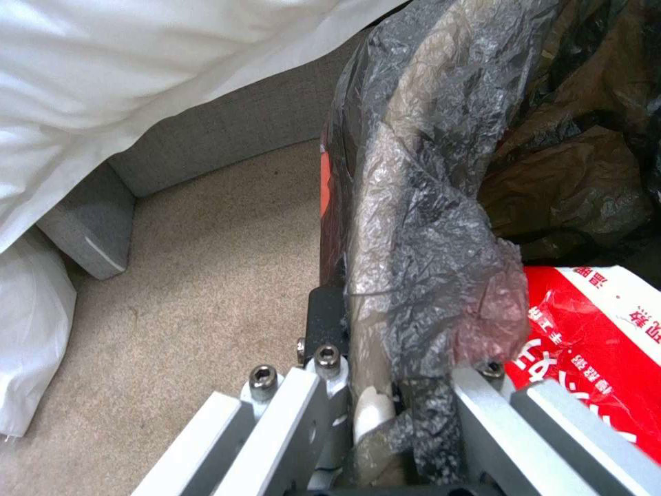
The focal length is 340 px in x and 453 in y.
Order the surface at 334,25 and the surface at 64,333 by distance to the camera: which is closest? surface at 334,25
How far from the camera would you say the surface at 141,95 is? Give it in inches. 13.6
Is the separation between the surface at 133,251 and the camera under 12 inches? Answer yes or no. No.
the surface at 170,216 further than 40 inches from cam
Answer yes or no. No.
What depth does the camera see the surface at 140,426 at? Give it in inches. 16.1
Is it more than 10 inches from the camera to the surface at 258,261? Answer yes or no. Yes.
